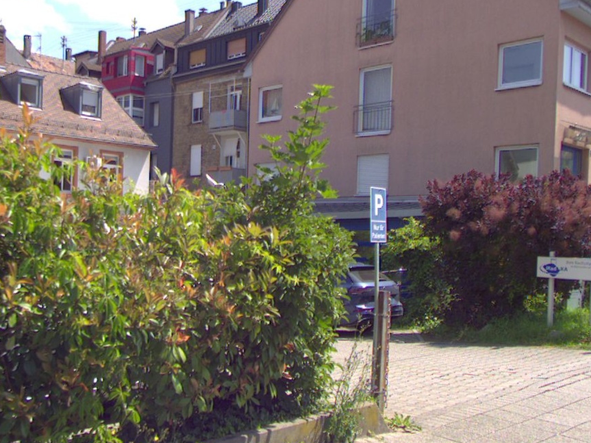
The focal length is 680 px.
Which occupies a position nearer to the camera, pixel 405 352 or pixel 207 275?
pixel 207 275

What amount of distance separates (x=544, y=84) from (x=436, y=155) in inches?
133

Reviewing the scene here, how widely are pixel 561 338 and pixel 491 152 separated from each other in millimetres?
10393

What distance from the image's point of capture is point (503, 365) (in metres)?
8.56

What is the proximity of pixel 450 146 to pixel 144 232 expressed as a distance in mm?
18267

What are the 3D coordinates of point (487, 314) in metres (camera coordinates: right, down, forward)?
(3.18, 1.53, 12.23)

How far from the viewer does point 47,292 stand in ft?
8.85

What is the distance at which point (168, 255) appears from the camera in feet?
11.0

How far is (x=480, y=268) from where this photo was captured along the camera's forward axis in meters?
13.8

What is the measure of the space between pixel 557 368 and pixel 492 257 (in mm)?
4730

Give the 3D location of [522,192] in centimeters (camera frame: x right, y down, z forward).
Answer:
(359, -44, 1187)

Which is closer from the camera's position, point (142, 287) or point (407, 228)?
point (142, 287)

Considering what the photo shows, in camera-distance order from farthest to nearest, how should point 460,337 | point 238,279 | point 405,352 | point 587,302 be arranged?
point 587,302, point 460,337, point 405,352, point 238,279

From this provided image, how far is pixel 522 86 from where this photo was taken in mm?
19905

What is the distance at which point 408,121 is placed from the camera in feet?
72.2

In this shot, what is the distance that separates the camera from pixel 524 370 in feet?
27.0

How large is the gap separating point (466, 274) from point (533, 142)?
7814mm

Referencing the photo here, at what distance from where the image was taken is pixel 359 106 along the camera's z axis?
2325cm

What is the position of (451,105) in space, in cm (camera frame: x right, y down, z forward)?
(443, -324, 2116)

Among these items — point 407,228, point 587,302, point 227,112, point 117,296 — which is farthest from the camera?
point 227,112

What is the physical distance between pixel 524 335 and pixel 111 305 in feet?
31.1

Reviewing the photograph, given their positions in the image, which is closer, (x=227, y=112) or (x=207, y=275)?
(x=207, y=275)

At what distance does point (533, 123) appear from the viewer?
1968 centimetres
